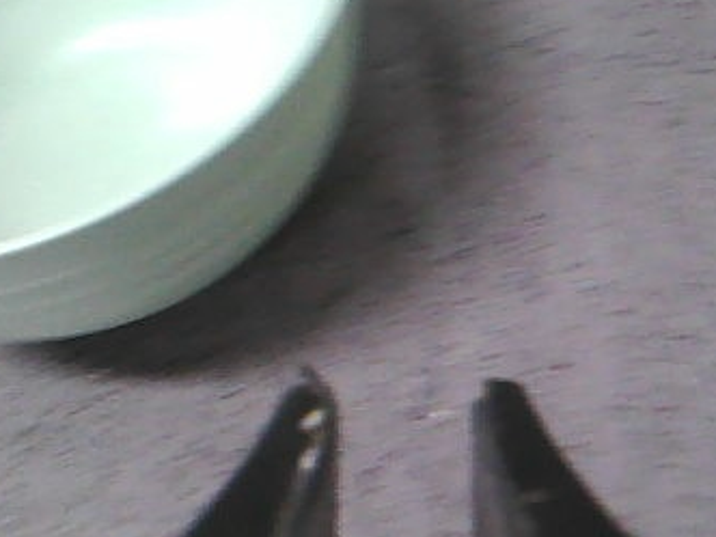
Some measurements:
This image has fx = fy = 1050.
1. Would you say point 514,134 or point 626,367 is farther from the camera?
Point 514,134 lies farther out.
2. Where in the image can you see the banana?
I don't see the banana anywhere in the frame.
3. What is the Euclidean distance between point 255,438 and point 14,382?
Somewhere around 8.0 cm.
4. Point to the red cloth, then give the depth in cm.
The camera can't see the red cloth from here.
